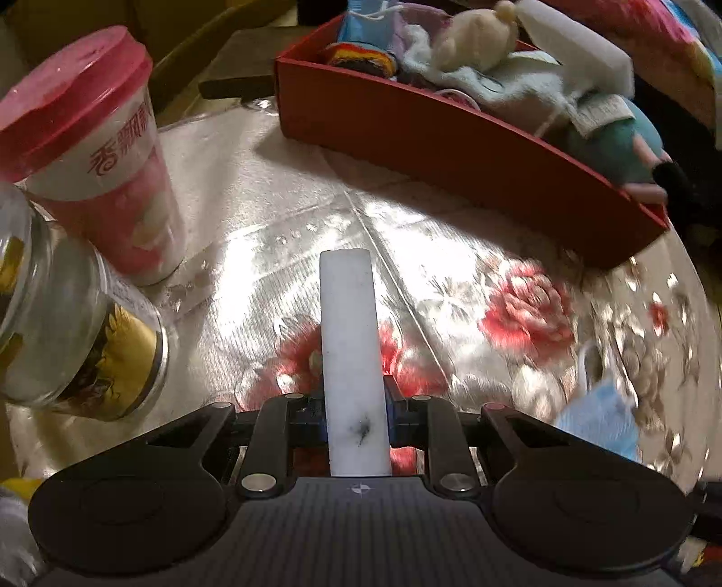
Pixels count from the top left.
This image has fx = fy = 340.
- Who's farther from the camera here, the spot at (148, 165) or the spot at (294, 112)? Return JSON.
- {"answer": "spot at (294, 112)"}
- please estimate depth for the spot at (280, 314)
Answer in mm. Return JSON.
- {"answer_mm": 179}
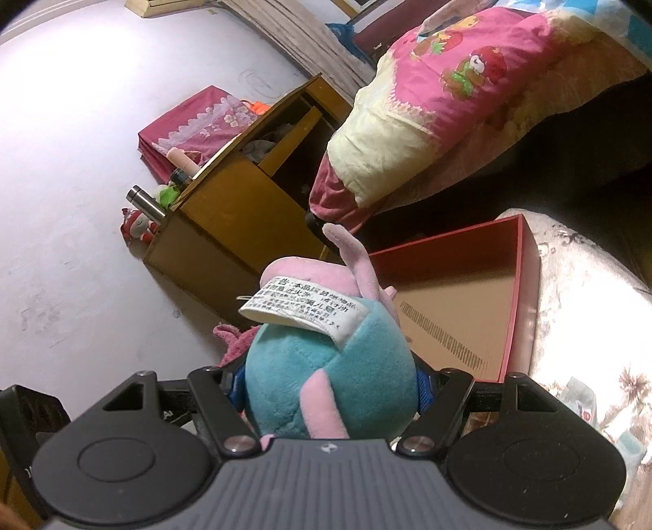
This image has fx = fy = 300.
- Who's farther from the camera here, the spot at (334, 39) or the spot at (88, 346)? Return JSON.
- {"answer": "spot at (334, 39)"}
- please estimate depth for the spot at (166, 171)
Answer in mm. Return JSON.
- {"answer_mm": 1158}
